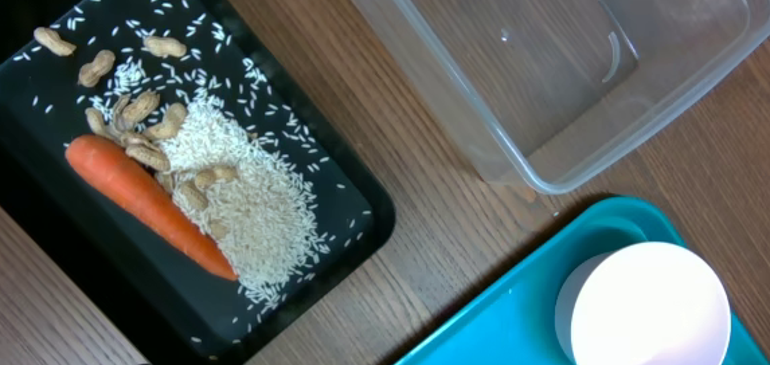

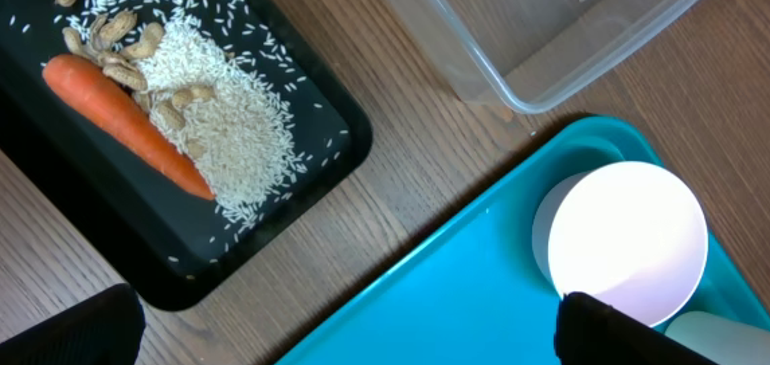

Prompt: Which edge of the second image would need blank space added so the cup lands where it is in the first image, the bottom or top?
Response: top

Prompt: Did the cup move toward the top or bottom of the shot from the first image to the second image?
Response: top

